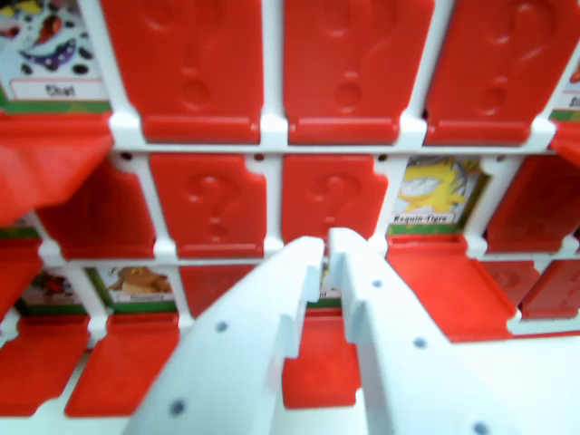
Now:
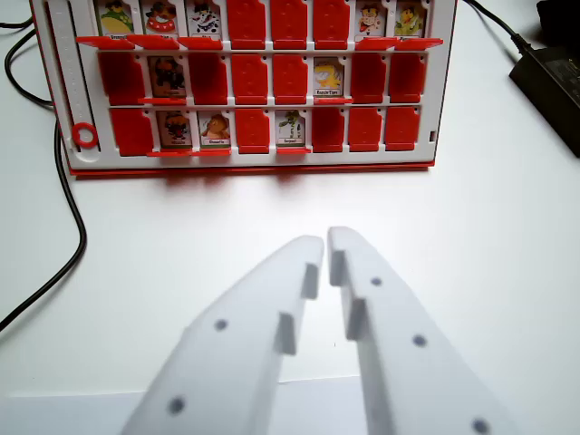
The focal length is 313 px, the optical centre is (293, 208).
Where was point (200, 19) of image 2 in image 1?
[23, 33]
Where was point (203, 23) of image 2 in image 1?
[36, 45]
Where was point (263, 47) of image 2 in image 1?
[254, 138]
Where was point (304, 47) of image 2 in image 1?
[389, 139]
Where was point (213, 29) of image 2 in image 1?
[78, 65]
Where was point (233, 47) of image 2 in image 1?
[151, 138]
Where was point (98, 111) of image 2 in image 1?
out of view
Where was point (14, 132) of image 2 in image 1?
out of view
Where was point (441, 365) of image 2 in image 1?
on the gripper
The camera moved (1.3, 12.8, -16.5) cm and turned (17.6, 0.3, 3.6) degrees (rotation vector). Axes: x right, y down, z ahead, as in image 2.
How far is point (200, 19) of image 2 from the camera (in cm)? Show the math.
Match in image 1: (23, 33)
Lens distortion: small
Without the rotation = (23, 33) rotated by (-17.6, -0.3, -3.6) degrees = (41, 158)
Parallax in x = 41 - 200 = -159 px
Pixels from centre = 41 - 293 = -252 px
Depth = (focal length · move right - pixels from centre · move ahead) / parallax = (313 · 1.3 - (-252) · (-16.5)) / (-159) = (406.9 - 4158) / (-159) = -3751.1 / (-159) = 23.6 cm
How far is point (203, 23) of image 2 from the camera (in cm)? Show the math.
Match in image 1: (36, 45)
Lens distortion: small
Without the rotation = (36, 45) rotated by (-17.6, -0.3, -3.6) degrees = (51, 167)
Parallax in x = 51 - 203 = -152 px
Pixels from centre = 51 - 293 = -242 px
Depth = (focal length · move right - pixels from centre · move ahead) / parallax = (313 · 1.3 - (-242) · (-16.5)) / (-152) = (406.9 - 3993) / (-152) = -3586.1 / (-152) = 23.6 cm
